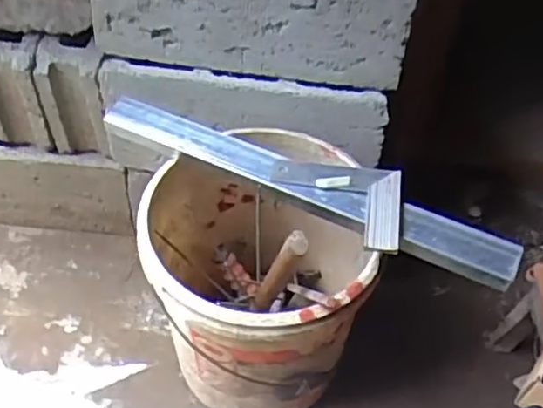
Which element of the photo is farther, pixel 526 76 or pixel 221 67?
pixel 526 76

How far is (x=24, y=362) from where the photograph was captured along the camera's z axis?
3.336 ft

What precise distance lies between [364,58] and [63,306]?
0.644 meters

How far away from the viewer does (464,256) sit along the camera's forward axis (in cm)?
72.9

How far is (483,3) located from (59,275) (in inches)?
33.95

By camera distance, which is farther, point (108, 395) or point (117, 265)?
point (117, 265)

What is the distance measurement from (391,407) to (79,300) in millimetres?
541

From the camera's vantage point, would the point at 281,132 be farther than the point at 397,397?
No

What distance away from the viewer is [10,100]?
3.139 ft

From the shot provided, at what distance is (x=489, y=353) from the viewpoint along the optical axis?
1072 millimetres

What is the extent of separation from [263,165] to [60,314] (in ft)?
1.658

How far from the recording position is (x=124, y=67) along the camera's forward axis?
863mm

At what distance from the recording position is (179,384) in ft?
3.291

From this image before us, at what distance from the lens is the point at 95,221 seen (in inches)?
45.46

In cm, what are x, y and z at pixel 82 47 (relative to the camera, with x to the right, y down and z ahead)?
(-26.9, -22.2, 90.7)

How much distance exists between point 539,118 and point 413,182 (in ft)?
1.051

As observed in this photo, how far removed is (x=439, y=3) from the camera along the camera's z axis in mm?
1022

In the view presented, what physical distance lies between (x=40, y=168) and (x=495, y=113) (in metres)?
0.865

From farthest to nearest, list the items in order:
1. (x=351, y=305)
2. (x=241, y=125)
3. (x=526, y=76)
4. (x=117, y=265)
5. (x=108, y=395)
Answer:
(x=526, y=76), (x=117, y=265), (x=108, y=395), (x=241, y=125), (x=351, y=305)

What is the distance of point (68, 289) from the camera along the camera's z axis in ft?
3.630

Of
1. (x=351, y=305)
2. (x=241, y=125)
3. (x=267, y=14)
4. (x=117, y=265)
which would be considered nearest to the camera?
(x=351, y=305)

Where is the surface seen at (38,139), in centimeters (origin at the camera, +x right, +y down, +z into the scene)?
(-37.0, -10.3, 101.4)

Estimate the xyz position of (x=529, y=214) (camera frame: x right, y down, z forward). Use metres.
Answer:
(0.514, 0.021, 1.318)
